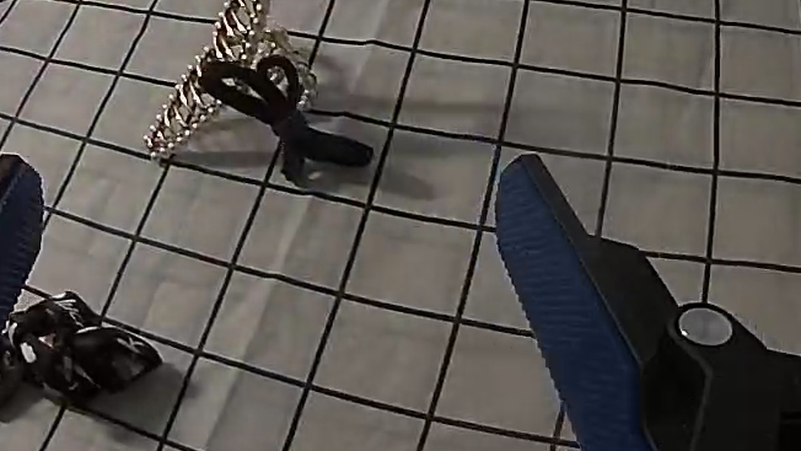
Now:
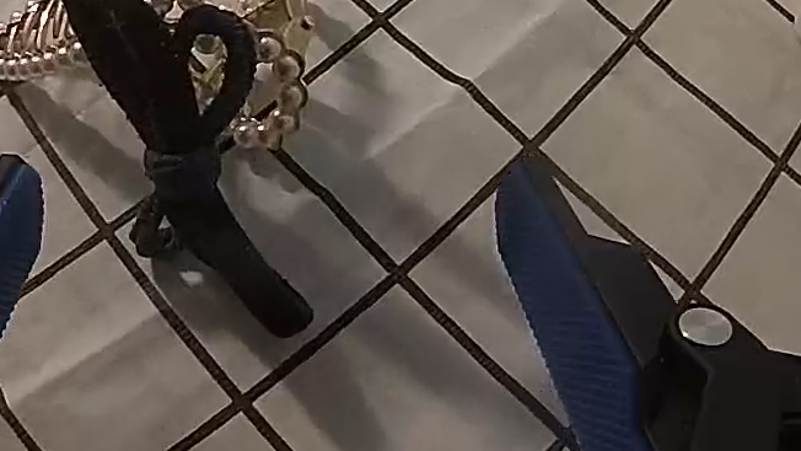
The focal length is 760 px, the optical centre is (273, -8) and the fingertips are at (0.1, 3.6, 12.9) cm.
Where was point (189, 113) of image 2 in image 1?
[284, 101]
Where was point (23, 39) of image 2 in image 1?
[166, 133]
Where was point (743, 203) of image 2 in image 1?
[520, 22]
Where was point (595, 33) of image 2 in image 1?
out of view
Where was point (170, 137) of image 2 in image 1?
[277, 114]
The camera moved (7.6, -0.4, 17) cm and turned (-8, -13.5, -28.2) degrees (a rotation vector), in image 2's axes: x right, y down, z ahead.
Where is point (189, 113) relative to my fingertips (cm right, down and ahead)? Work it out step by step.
Match in image 1: (284, 101)
Lens distortion: small
Corrected for the turn = (284, 101) rotated by (8, 13.5, 28.2) degrees = (430, 35)
Shift in x = 430 - 189 = 241 px
Pixels from centre = 430 - 273 = 157 px
Depth = (focal length * move right - pixels from centre * move ahead) / shift = (760 * 7.6 - 157 * 17) / 241 = (5776 - 2669) / 241 = 3107 / 241 = 12.9 cm
Right of the camera = (x - centre x) * depth / focal length = (189 - 273) * 12.9 / 760 = -1.4 cm
Down from the camera = (y - centre y) * depth / focal length = (113 - (-8)) * 12.9 / 760 = 2.1 cm
From the fingertips = (right, down, depth) - fingertips = (-1.4, 2.1, 12.9) - (0.1, 3.6, 12.9) = (-1.5, -1.5, 0.0) cm
Between the fingers? maybe
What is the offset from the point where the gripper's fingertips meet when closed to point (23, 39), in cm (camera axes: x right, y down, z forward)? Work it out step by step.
Match in image 1: (166, 133)
Lens distortion: small
Corrected for the turn = (166, 133) rotated by (8, 13.5, 28.2) degrees = (312, 5)
Shift in x = 312 - 23 = 289 px
Pixels from centre = 312 - 273 = 39 px
Depth = (focal length * move right - pixels from centre * move ahead) / shift = (760 * 7.6 - 39 * 17) / 289 = (5776 - 663) / 289 = 5113 / 289 = 17.7 cm
Right of the camera ≈ -6.1 cm
Down from the camera ≈ 1.2 cm
From the fingertips = (right, down, depth) - fingertips = (-6.1, 1.2, 17.7) - (0.1, 3.6, 12.9) = (-6.2, -2.4, 4.8) cm
Between the fingers? no
